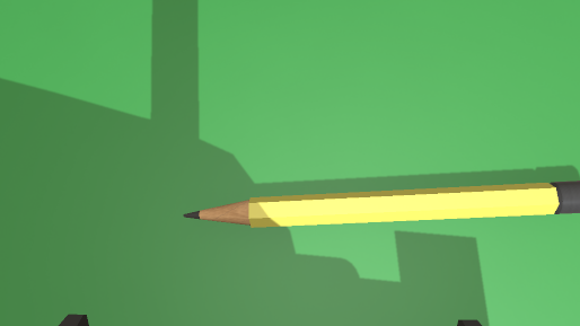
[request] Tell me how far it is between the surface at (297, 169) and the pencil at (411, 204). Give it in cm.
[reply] Around 3.9 cm.
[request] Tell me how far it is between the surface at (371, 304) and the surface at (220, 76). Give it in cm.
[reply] Around 9.4 cm.
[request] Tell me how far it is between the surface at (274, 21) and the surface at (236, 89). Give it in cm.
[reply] Around 3.0 cm.
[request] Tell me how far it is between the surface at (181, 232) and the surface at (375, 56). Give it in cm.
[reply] Around 9.2 cm.
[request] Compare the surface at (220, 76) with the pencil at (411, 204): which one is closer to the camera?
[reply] It looks like the pencil at (411, 204) is nearer.
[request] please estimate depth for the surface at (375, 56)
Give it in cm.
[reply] Maybe 16.6 cm.
